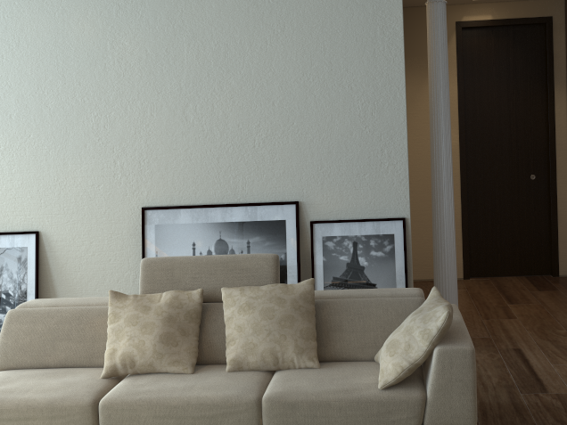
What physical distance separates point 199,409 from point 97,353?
88cm

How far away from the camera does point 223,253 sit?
5878 mm

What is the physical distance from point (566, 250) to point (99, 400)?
239 inches

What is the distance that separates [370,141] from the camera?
18.8ft

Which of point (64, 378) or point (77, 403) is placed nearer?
point (77, 403)

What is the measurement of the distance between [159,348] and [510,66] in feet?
19.0

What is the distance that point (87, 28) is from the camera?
595cm

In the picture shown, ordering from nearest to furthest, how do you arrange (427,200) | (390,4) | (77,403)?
(77,403) → (390,4) → (427,200)

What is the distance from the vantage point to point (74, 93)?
6.01 m

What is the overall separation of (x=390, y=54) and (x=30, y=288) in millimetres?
3198

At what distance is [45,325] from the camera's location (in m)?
4.48

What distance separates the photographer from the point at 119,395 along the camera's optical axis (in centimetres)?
388

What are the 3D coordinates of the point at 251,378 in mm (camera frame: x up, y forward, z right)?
(-830, 3986, -156)

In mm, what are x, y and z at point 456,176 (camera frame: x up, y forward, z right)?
(389, 8536, 1884)

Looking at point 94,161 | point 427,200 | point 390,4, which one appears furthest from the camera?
point 427,200

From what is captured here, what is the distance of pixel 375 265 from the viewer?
5737mm

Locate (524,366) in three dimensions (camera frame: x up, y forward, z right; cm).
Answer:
(-103, 522, 162)

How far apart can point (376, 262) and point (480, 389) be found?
4.27ft

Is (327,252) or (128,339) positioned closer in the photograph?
(128,339)

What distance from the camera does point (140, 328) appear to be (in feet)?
13.8

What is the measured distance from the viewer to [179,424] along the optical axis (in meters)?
3.78

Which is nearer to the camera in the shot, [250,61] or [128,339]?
[128,339]

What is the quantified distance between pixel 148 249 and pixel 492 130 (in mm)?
4335
